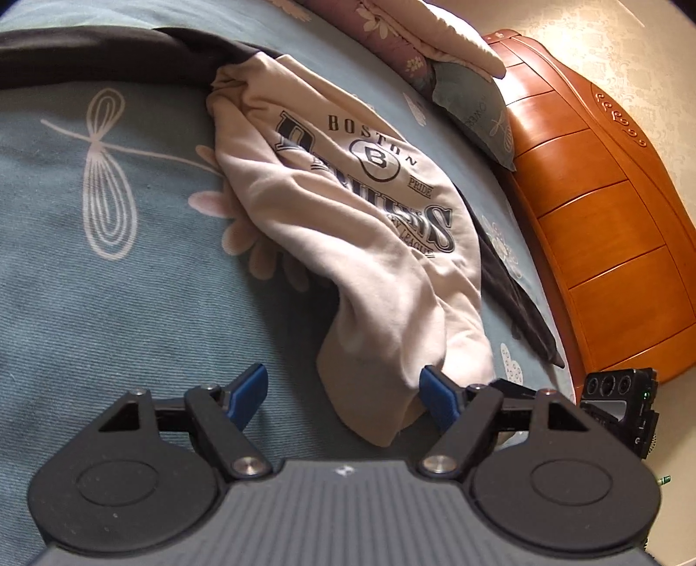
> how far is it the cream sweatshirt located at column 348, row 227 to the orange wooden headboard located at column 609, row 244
38.4 in
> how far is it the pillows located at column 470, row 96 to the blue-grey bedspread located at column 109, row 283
39.5 in
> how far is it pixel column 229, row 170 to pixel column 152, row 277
3.5 in
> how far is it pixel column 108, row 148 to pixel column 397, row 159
11.5 in
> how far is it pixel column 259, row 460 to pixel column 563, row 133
52.2 in
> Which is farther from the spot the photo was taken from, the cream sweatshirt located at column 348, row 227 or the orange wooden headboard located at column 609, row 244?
The orange wooden headboard
